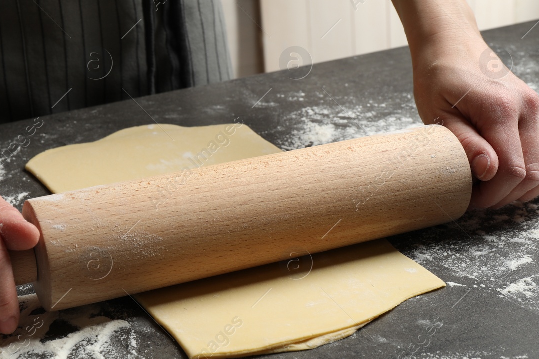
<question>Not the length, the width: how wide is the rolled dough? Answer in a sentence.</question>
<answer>A grasp on the rolled dough requires a jaw opening of about 11.5 cm.</answer>
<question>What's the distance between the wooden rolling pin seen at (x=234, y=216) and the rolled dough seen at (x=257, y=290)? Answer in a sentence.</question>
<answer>The distance of the wooden rolling pin seen at (x=234, y=216) from the rolled dough seen at (x=257, y=290) is about 4.2 cm.</answer>
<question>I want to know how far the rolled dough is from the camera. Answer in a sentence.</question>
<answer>Relative to the camera, the rolled dough sits at a depth of 51.0 cm.</answer>
